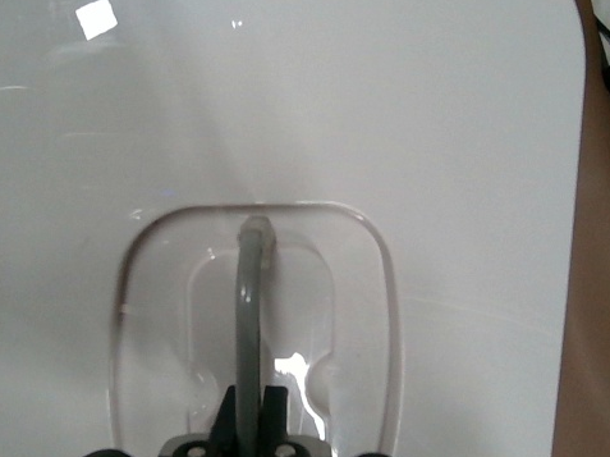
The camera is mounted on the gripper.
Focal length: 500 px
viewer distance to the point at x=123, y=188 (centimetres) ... 14.9
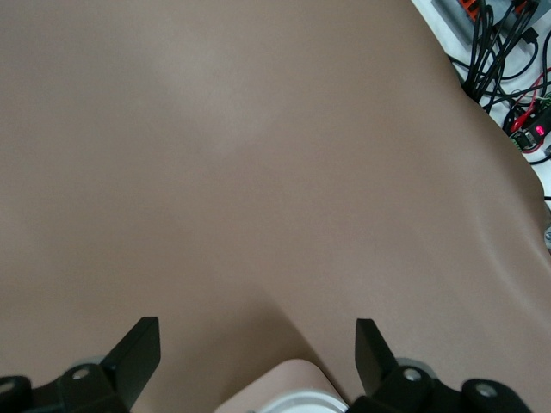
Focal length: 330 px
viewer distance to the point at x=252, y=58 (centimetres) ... 49.8
